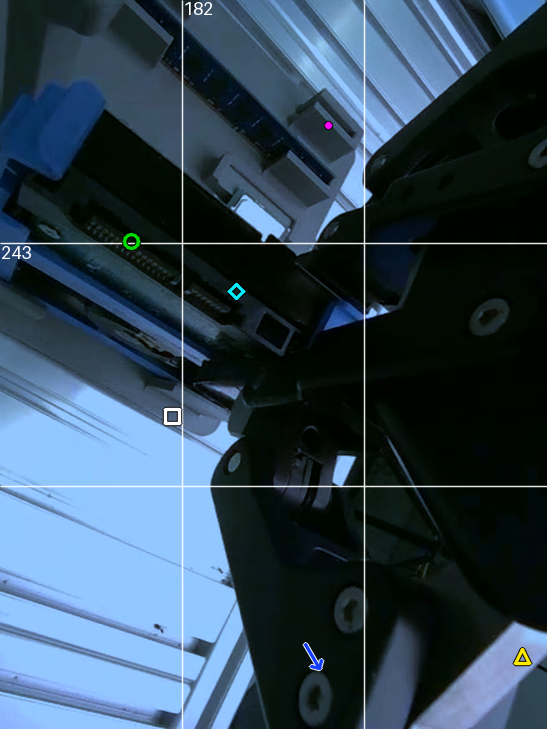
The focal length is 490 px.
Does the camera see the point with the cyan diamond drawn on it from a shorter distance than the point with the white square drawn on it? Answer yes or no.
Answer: Yes.
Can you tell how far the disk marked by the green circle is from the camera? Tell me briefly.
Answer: 4.2 inches from the camera.
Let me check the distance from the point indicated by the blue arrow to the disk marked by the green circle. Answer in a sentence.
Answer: It's about 3.5 inches.
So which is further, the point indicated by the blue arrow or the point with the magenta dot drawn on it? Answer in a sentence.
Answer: The point with the magenta dot drawn on it.
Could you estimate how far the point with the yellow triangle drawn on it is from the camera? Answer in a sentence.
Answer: That's 2.4 inches.
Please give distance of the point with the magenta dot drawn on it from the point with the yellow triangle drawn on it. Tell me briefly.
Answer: Just about 11.1 inches.
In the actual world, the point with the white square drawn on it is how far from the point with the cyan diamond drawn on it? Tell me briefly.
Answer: 6.2 inches or so.
